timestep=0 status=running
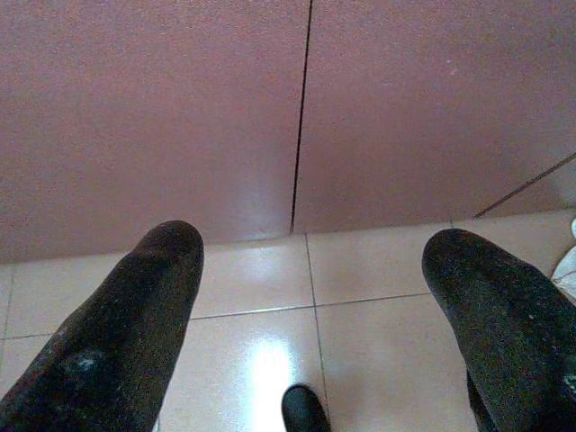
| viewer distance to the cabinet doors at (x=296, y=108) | 12.6 inches |
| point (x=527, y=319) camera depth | 2.5 inches |
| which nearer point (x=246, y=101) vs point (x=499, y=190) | point (x=246, y=101) |
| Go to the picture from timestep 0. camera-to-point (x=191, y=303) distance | 3.7 inches |
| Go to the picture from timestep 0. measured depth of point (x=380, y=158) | 17.0 inches |
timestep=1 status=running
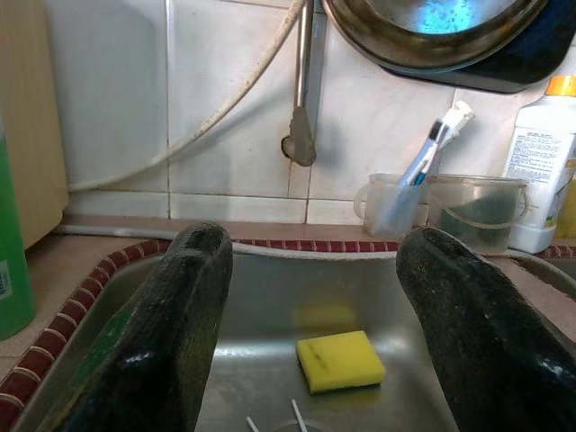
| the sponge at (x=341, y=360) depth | 17.9 inches |
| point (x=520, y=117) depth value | 18.8 inches |
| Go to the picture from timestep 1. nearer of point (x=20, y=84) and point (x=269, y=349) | point (x=20, y=84) |
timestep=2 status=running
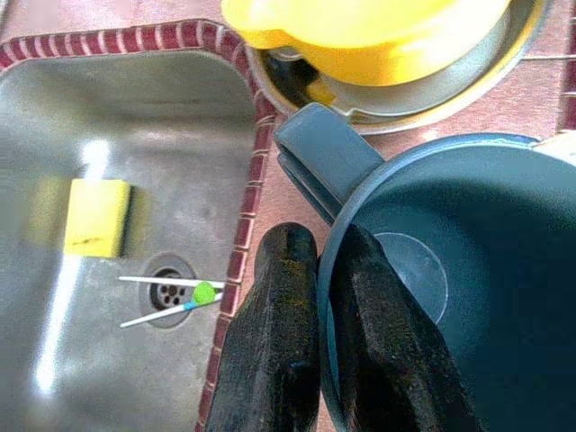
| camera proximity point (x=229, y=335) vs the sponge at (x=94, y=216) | point (x=229, y=335) |
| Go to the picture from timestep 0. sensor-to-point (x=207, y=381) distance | 26.0 inches |
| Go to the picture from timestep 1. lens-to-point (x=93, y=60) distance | 16.6 inches |
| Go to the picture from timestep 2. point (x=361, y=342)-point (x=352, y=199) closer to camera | point (x=361, y=342) |
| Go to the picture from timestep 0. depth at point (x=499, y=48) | 10.8 inches |
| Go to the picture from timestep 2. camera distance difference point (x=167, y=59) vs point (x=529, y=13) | 5.3 inches |
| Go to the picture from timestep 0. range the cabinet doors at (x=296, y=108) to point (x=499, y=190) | 16.6 inches |
